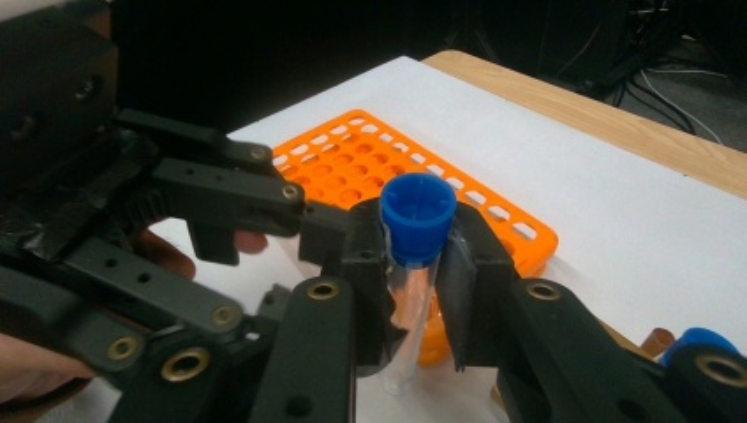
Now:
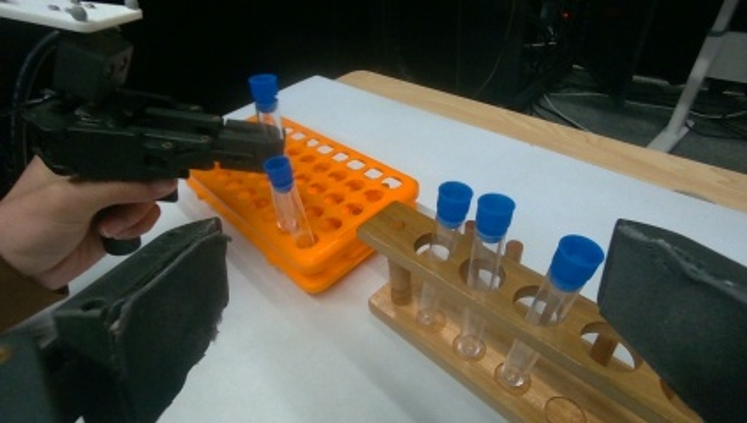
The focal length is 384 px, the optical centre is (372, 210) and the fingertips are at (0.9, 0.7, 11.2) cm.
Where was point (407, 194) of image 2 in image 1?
[546, 250]
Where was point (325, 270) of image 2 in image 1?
[441, 341]
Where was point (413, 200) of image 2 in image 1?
[551, 255]
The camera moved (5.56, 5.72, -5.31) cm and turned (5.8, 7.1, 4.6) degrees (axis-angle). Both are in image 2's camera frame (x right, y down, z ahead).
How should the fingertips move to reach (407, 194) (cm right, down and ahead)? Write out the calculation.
Same point in image 1: (546, 250)
Lens distortion: small
With the camera's turn undone = (546, 250) rotated by (-5.8, -7.1, -4.6) degrees = (497, 275)
Disparity in x = 497 - 407 = 90 px
Pixels from centre = 497 - 372 = 125 px
Depth = (focal length * move right - pixels from centre * move ahead) / disparity = (384 * 5.56 - 125 * (-5.31)) / 90 = (2135.04 - (-663.75)) / 90 = 2798.79 / 90 = 31.1 cm
Right of the camera = (x - centre x) * depth / focal length = (407 - 372) * 31.1 / 384 = 2.8 cm
Down from the camera = (y - centre y) * depth / focal length = (194 - 210) * 31.1 / 384 = -1.3 cm
Offset = (right, down, depth) - fingertips = (2.8, -1.3, 31.1) - (0.9, 0.7, 11.2) = (1.9, -2.0, 19.9) cm
Is that point where the fingertips would close? no
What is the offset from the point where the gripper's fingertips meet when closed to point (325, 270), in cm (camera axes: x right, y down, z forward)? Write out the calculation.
Same point in image 1: (441, 341)
Lens distortion: small
With the camera's turn undone = (441, 341) rotated by (-5.8, -7.1, -4.6) degrees = (407, 379)
Disparity in y = 379 - 270 = 109 px
Pixels from centre = 379 - 210 = 169 px
Depth = (focal length * move down - pixels from centre * move ahead) / disparity = (384 * 5.72 - 169 * (-5.31)) / 109 = (2196.48 - (-897.39)) / 109 = 3093.87 / 109 = 28.4 cm
Right of the camera = (x - centre x) * depth / focal length = (325 - 372) * 28.4 / 384 = -3.5 cm
Down from the camera = (y - centre y) * depth / focal length = (270 - 210) * 28.4 / 384 = 4.4 cm
Offset = (right, down, depth) - fingertips = (-3.5, 4.4, 28.4) - (0.9, 0.7, 11.2) = (-4.4, 3.7, 17.2) cm
Is that point where the fingertips would close? no
